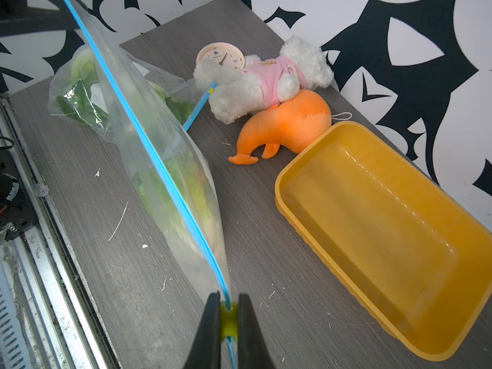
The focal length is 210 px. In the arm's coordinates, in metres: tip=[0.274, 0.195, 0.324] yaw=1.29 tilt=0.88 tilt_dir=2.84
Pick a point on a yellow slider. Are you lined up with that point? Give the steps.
Yellow slider: at (228, 322)
Spot straight below the gripper: (235, 304)
Gap right in the picture ≈ -0.003 m
Gap up in the picture ≈ -0.005 m
Picture right, in the arm's axes = (cos(yaw), sin(yaw)) = (cos(1.29), sin(1.29)) = (0.277, 0.961)
Picture up, in the arm's axes = (-sin(yaw), cos(yaw)) = (-0.961, 0.277)
Move = gap right * picture right + gap up * picture up = -0.003 * (0.277, 0.961) + (-0.005) * (-0.961, 0.277) = (0.004, -0.004) m
Goal = tip + move = (0.274, 0.195) + (0.004, -0.004) = (0.278, 0.191) m
Length of the move = sqrt(0.004^2 + (-0.004)^2) = 0.006 m
Lined up (within 0.02 m)? 0.006 < 0.02, so yes
